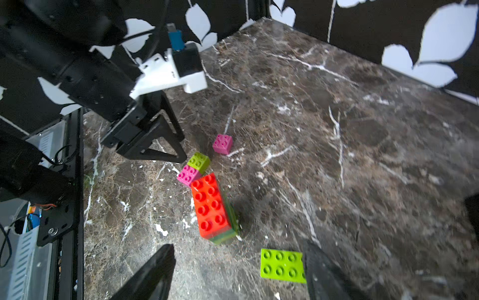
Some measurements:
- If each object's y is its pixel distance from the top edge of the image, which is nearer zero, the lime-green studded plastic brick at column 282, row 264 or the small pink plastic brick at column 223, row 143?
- the small pink plastic brick
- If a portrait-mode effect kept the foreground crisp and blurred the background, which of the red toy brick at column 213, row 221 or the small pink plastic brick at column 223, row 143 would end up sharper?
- the red toy brick
